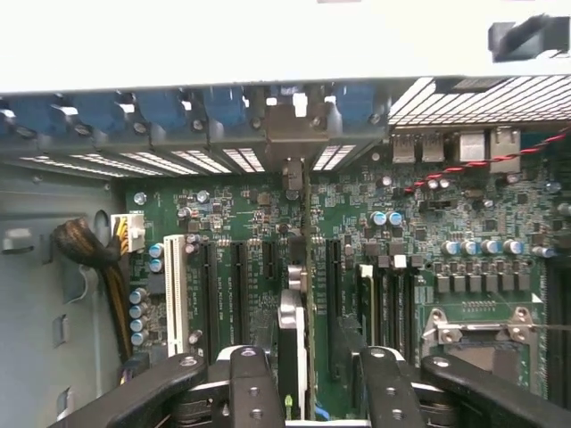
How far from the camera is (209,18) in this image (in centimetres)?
7.9

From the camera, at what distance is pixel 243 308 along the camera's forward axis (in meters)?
0.23

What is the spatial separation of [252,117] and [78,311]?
0.15 meters

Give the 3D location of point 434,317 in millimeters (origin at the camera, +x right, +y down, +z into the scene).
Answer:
(98, 65, 230)

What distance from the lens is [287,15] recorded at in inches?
3.11

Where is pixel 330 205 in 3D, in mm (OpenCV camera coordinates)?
(30, -8, 230)

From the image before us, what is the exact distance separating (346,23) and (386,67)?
0.53 inches

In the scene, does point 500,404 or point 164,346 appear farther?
point 164,346

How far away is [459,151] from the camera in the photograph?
0.20m

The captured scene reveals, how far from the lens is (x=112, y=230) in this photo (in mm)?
200

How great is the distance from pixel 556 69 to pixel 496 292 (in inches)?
7.30

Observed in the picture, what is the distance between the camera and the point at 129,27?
0.08 metres

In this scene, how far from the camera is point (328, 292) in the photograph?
0.23 m

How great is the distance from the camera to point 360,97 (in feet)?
0.35

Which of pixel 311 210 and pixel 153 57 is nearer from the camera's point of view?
pixel 153 57

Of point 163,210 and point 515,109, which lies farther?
point 163,210

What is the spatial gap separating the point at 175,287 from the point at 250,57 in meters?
0.17

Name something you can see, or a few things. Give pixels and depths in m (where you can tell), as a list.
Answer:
- gpu (303, 267)
- CPU socket (482, 330): 0.227 m
